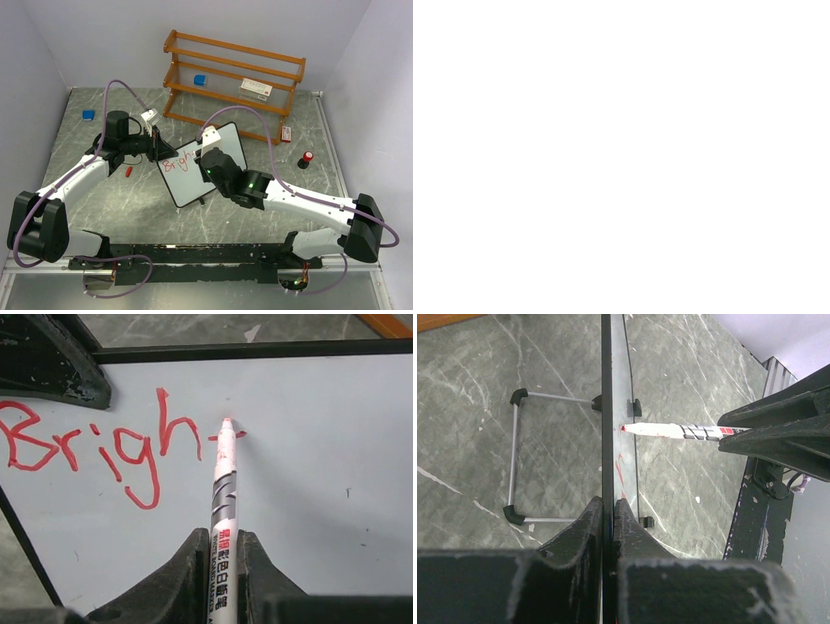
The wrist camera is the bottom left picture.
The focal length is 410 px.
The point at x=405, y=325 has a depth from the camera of 38 cm.
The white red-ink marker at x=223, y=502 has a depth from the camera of 15 cm.
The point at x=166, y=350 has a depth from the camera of 18 cm.
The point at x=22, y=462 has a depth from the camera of 21 cm.
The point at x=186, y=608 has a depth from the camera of 9 cm.
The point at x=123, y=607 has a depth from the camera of 8 cm.
